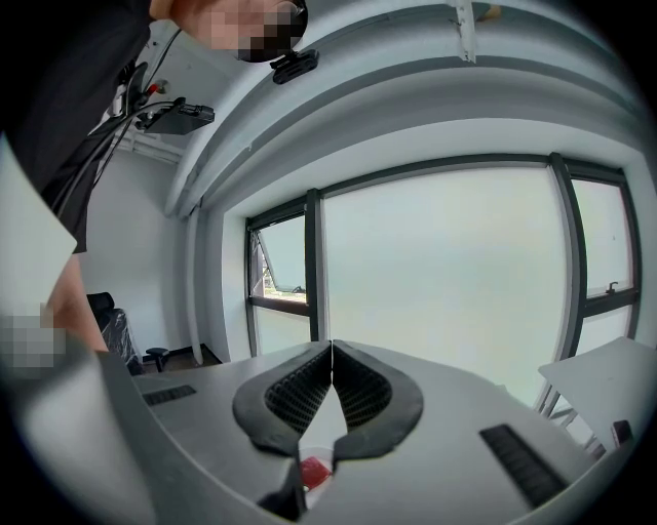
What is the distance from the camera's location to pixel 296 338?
4.032ft

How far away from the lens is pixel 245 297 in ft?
4.756

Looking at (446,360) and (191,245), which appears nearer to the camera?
(446,360)

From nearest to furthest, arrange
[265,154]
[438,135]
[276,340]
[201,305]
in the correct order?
[438,135], [265,154], [276,340], [201,305]

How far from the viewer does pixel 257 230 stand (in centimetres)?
144.7

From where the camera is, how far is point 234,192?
119.2 centimetres

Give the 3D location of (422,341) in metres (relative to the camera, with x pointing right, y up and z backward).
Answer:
(0.517, -0.447, -0.745)

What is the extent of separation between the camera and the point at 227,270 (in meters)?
1.308

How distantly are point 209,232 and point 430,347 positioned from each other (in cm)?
225.1

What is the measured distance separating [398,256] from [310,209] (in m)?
0.659

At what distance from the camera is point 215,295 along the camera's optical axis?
137.4 centimetres

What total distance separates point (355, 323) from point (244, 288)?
1148 mm

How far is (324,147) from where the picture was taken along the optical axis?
697 millimetres

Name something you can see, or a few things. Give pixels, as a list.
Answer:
- meat (313, 473)

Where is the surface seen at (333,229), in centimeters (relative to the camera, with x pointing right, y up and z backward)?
(1.7, 23.1, -105.0)

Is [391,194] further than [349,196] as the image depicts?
No

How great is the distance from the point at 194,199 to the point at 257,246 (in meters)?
0.823

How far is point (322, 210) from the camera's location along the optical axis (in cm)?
107.1
